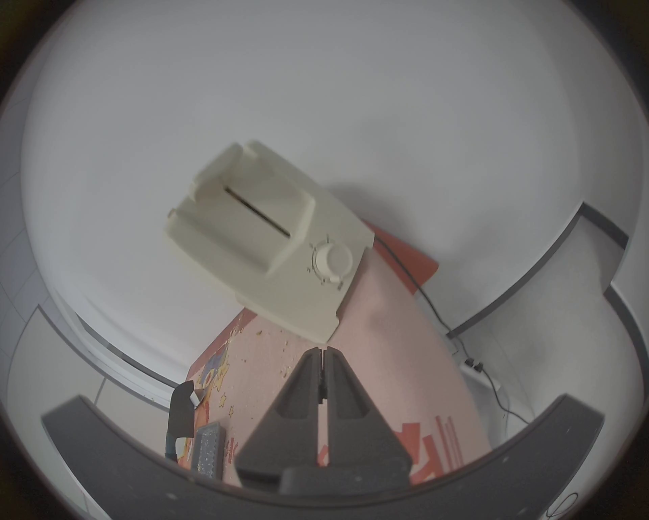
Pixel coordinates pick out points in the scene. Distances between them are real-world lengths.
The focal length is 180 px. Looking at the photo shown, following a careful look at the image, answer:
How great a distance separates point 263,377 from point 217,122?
0.39m

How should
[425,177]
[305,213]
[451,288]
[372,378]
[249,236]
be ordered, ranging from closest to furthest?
[372,378] → [249,236] → [305,213] → [425,177] → [451,288]

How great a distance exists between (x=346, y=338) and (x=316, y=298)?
4.3 cm

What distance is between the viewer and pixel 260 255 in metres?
0.13

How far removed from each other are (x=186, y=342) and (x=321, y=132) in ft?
3.01

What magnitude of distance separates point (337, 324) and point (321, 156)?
252mm

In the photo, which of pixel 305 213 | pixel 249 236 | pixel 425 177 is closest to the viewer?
pixel 249 236

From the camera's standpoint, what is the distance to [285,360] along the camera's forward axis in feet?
0.60

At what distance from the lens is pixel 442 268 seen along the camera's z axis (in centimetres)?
39.7

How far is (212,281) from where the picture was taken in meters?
0.11

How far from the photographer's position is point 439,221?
32.4 cm

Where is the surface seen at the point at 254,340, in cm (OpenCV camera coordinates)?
(-12.3, 14.0, 28.2)

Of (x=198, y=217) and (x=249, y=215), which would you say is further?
(x=249, y=215)

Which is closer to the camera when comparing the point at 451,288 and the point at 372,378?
the point at 372,378

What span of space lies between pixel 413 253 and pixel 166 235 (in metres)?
0.39

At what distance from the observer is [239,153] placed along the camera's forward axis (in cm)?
11.8

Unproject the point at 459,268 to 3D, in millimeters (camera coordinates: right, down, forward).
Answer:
(359, 22, 399)

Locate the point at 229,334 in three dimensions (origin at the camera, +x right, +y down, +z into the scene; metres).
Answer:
(-0.273, 0.213, 0.446)

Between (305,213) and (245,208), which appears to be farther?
(305,213)

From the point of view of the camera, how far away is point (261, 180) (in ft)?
0.44

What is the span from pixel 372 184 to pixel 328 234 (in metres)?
0.19

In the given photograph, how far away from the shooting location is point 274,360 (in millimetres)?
199

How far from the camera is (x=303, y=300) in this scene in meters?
0.14
